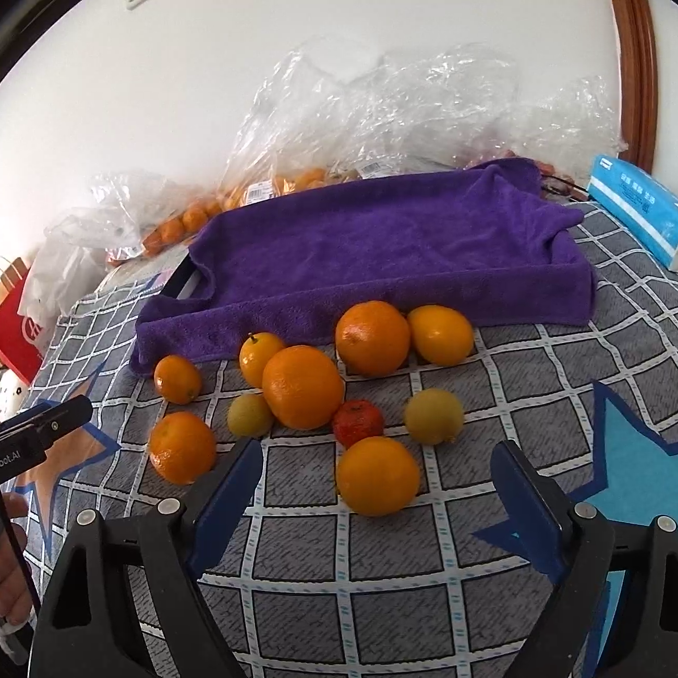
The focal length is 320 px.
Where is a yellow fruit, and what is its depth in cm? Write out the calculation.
Position in the image: (435, 413)
Endpoints: (403, 416), (463, 416)
Span in the image = 463 − 403 = 60 px
True span ≈ 2.7 cm
Depth = focal length × true span / span in the image = 320 × 2.7 / 60 = 14.4 cm
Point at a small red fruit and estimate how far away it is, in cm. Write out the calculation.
Position in the image: (356, 420)
Endpoints: (333, 430), (380, 411)
Span in the image = √((380 − 333)² + (430 − 411)²) = 51 px
True span ≈ 2.3 cm
Depth = focal length × true span / span in the image = 320 × 2.3 / 51 = 14.4 cm
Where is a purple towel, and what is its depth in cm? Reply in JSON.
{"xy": [472, 241], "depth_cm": 25.4}
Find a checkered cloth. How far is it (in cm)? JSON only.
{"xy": [402, 592], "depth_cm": 9.9}
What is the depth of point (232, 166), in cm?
37.5
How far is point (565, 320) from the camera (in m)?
0.180
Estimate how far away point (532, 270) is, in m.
0.173
